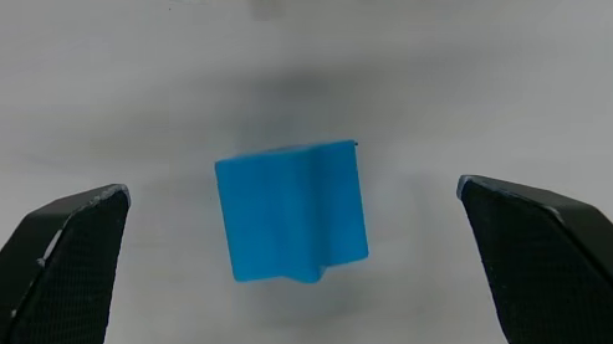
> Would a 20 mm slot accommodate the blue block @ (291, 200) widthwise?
nope
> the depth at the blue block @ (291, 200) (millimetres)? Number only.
105
